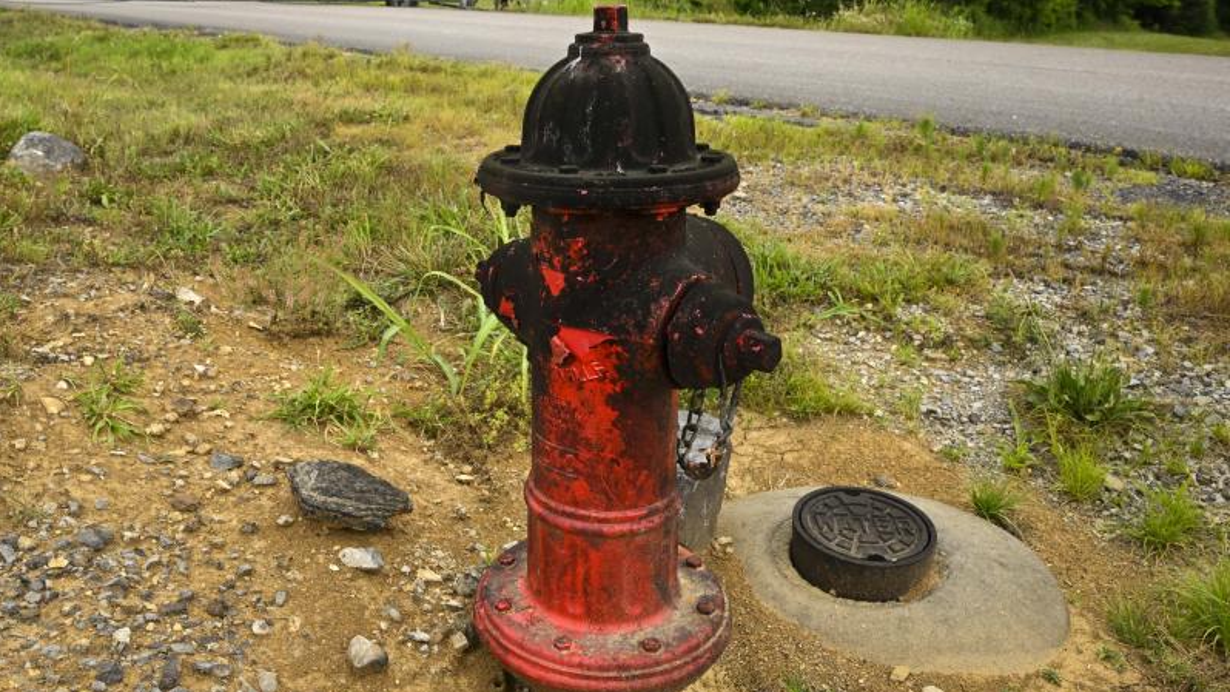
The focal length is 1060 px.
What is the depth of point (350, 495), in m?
2.287
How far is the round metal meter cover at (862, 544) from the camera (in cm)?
231.4
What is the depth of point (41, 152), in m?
4.695
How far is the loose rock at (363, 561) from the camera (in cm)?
218.2
